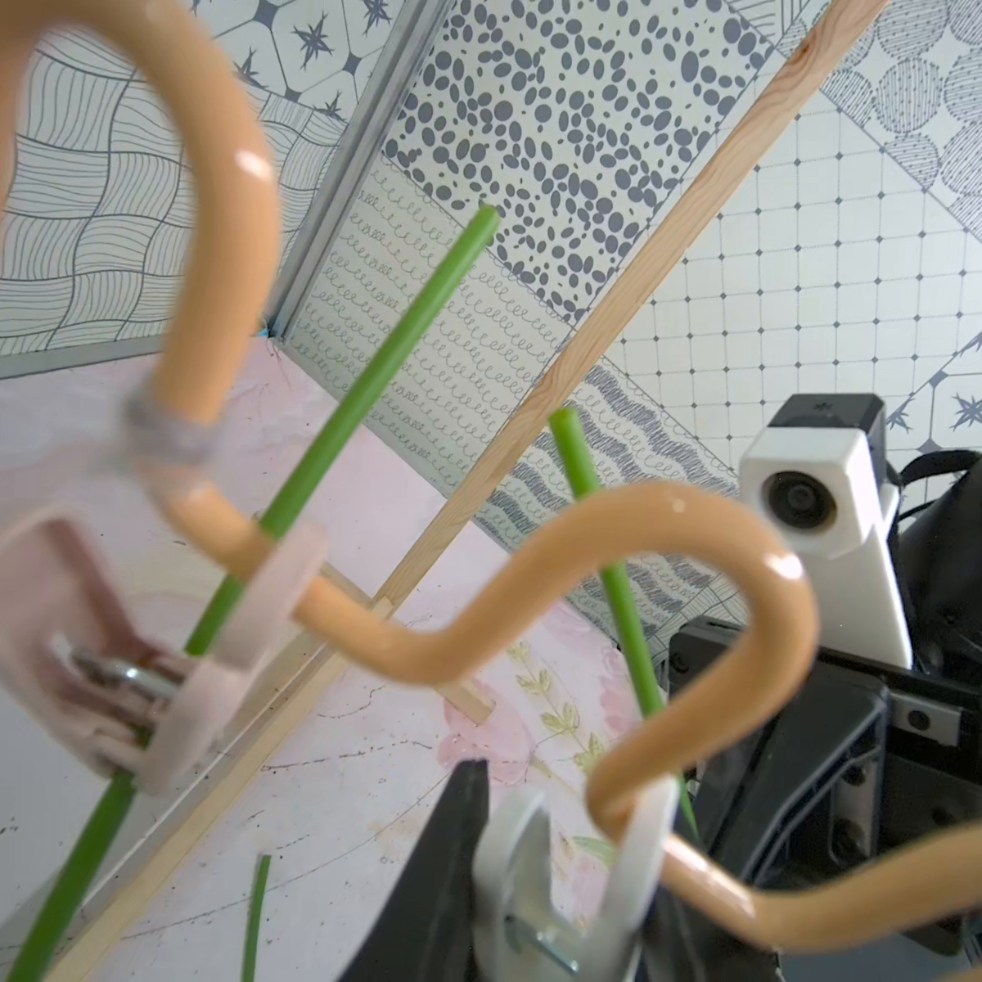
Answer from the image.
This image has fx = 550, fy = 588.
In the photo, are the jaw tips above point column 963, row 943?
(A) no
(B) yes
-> B
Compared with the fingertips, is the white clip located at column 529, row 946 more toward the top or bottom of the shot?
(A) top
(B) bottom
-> B
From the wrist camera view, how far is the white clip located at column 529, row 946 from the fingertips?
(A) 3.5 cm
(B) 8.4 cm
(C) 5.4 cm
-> A
